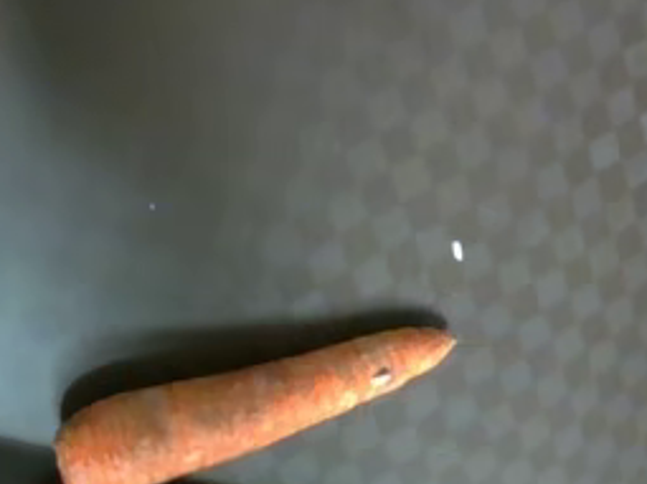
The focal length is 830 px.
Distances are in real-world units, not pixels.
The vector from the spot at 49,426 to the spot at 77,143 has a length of 85 mm.
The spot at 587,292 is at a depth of 311 mm.
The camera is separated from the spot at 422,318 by 286 mm.
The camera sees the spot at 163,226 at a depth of 246 mm.
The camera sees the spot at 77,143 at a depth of 232 mm.
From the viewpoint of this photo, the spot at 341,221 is 267 mm away.
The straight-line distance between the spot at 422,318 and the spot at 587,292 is 70 mm.
